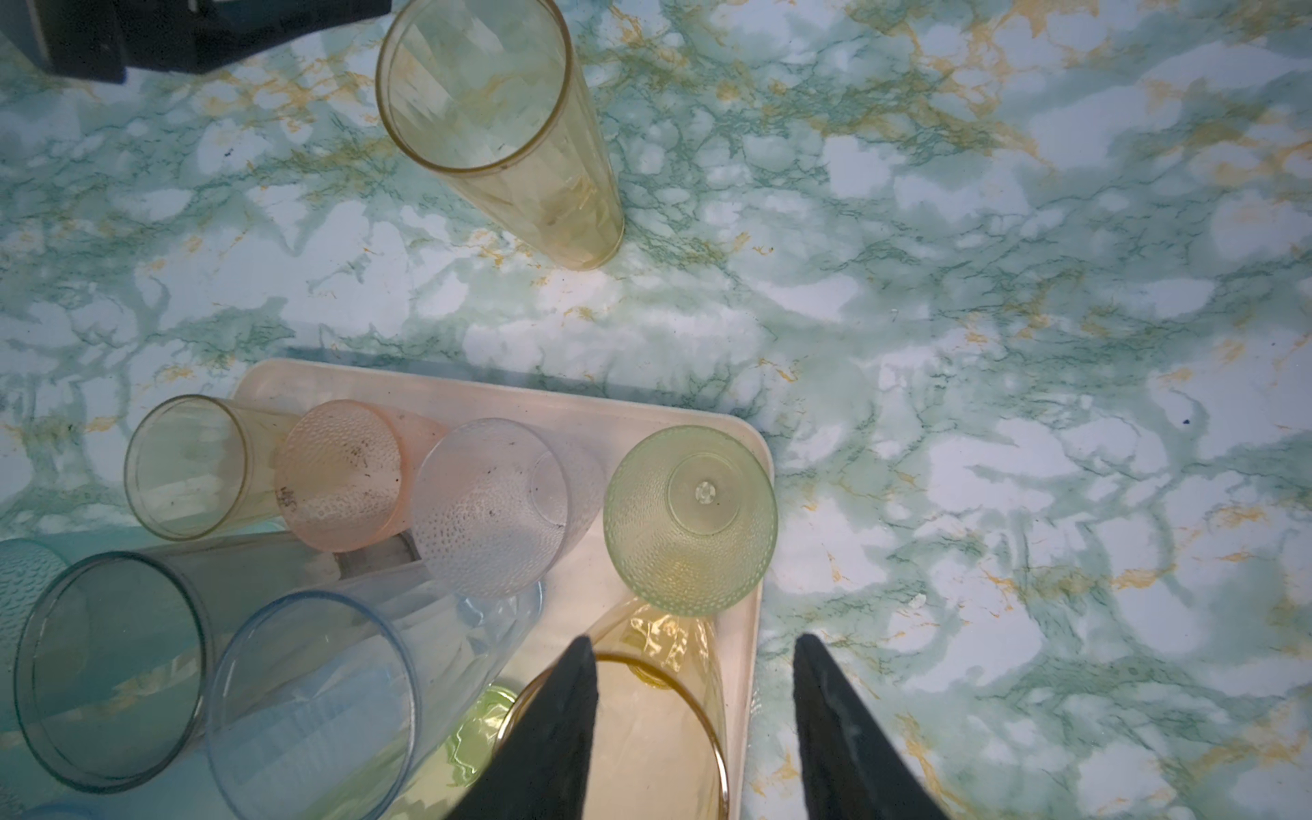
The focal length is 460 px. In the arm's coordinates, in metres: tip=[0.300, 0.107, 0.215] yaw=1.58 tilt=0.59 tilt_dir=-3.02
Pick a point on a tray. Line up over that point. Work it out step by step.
Tray: pixel (289, 385)
Going straight down, the gripper lands at: (705, 553)
Offset right in the picture ≈ -0.301 m
Offset up in the picture ≈ 0.087 m
Picture right, in the arm's axes = (cos(yaw), sin(yaw)) = (cos(1.58), sin(1.58)) = (-0.009, 1.000)
Picture up, in the arm's axes = (-sin(yaw), cos(yaw)) = (-1.000, -0.009)
Move = offset right × picture right + offset up × picture up = -0.301 × (-0.009, 1.000) + 0.087 × (-1.000, -0.009) = (-0.084, -0.302) m
New position = tip + move = (0.300, 0.107) + (-0.084, -0.302) = (0.216, -0.195) m
Length of the move = √((-0.084)² + (-0.302)²) = 0.313 m
Lined up before moving (within 0.02 m)? 0.313 ≥ 0.02, so no
